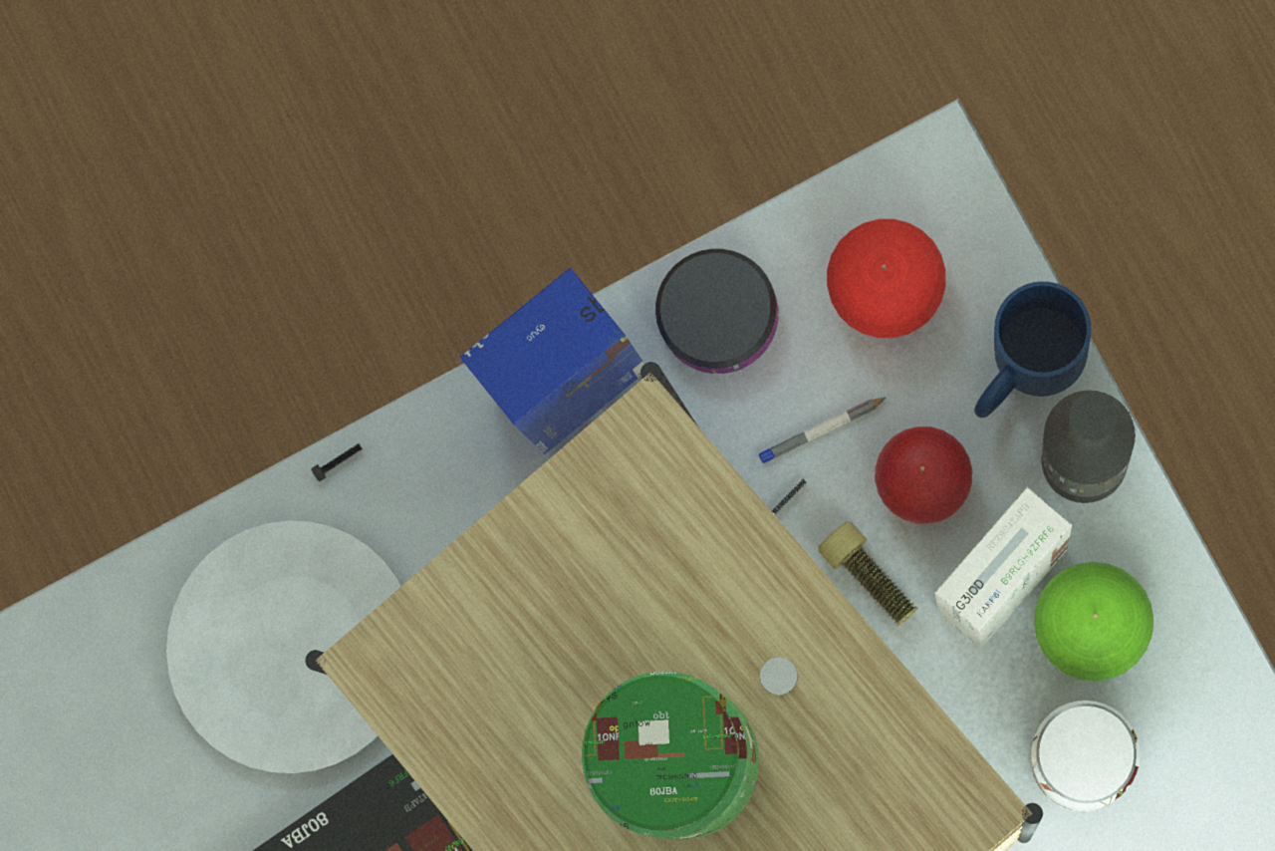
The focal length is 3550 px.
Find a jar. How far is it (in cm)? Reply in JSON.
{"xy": [1085, 755], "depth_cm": 232.3}
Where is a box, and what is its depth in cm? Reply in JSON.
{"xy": [555, 362], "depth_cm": 235.7}
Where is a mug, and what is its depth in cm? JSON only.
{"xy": [1037, 344], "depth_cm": 248.6}
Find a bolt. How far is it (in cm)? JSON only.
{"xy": [335, 462], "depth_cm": 252.2}
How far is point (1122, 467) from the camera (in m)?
2.341
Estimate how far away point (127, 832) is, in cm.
251.0
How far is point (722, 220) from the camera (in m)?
3.362
